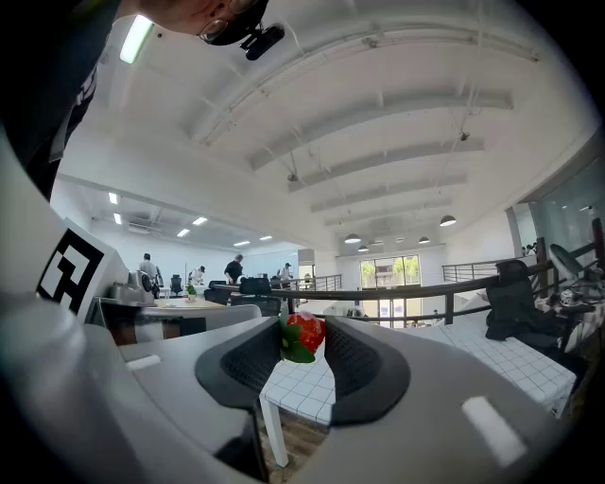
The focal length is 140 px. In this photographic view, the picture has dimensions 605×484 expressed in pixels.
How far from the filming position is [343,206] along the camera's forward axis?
5.104 m

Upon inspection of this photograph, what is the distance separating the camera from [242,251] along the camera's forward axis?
6523 mm

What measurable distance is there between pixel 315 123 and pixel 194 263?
22.879 feet

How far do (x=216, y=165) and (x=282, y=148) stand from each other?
4.337 feet

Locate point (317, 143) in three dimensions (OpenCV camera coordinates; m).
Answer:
(0.290, -2.109, 2.604)

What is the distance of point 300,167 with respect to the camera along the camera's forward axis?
10.925 ft

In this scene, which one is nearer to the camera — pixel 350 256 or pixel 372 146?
pixel 372 146

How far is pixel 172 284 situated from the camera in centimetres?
464.5

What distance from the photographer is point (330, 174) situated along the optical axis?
3539 mm

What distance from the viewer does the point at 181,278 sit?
508.2 centimetres

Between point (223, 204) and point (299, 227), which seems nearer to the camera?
point (223, 204)

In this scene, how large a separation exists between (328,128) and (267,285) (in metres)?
2.699

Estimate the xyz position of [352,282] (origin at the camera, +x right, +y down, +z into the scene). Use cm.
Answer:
(232.8, 180.8, 648.1)

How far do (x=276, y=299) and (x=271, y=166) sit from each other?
2.980m

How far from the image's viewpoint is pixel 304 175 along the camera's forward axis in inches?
143.54

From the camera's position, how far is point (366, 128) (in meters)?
2.189

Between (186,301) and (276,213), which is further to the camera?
(276,213)

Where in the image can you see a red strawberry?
(305, 337)
